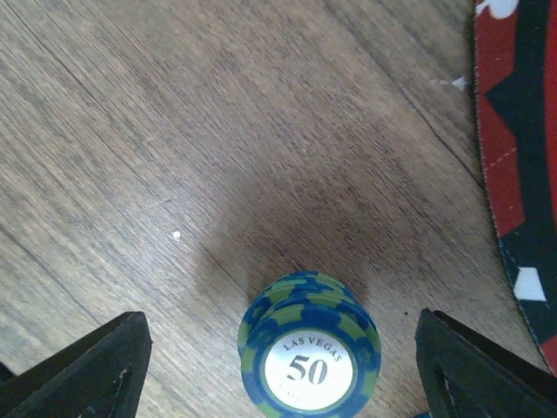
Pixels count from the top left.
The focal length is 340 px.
camera range to the surface at x=348, y=84 ... 111 millimetres.
camera range to the surface at x=333, y=43 ... 109 millimetres.
camera range to the surface at x=108, y=387 ... 76 millimetres.
camera range to the surface at x=332, y=298 ... 100 millimetres.
camera range to the surface at x=469, y=50 ... 107 millimetres.
camera range to the surface at x=395, y=366 ... 126 millimetres.
